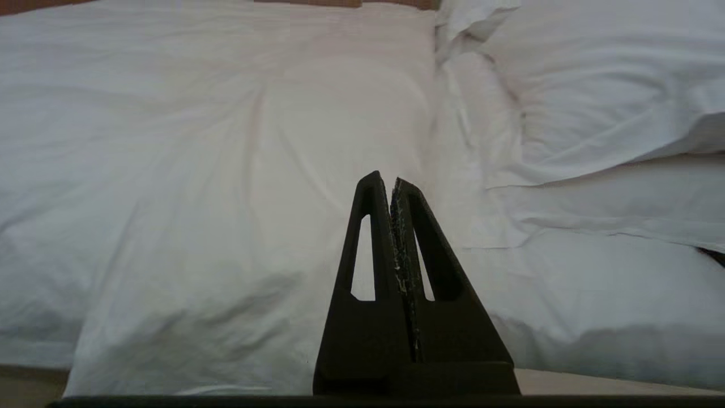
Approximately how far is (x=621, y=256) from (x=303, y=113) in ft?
1.672

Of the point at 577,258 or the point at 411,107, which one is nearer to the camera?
the point at 577,258

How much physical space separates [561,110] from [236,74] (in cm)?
71.9

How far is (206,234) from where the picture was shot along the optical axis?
16.30 inches

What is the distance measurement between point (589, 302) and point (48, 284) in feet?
2.191

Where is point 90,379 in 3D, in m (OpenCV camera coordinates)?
(-0.297, 0.187, 0.394)

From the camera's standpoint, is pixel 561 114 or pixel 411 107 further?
pixel 411 107

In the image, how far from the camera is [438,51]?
112.7cm

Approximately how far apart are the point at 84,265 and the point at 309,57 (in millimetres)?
622

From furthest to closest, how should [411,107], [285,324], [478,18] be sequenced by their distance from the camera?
[478,18] > [411,107] > [285,324]

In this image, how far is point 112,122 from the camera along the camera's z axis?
0.640 meters

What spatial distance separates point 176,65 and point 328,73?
433 mm

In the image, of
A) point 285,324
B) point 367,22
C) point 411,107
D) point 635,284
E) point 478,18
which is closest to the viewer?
point 285,324

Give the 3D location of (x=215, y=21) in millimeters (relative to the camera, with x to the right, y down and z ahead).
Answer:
(-533, -663, 1303)

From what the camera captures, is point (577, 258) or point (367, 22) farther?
point (367, 22)

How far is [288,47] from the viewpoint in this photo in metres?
1.109

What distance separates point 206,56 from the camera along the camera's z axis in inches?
39.12

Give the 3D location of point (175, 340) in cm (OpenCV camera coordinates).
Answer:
(-20.6, 14.5, 39.8)

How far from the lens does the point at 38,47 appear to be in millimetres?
959

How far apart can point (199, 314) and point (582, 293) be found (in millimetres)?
457

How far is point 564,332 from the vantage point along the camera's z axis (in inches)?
17.77

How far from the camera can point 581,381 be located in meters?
0.414

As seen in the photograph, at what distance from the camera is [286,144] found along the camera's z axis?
1.717 ft
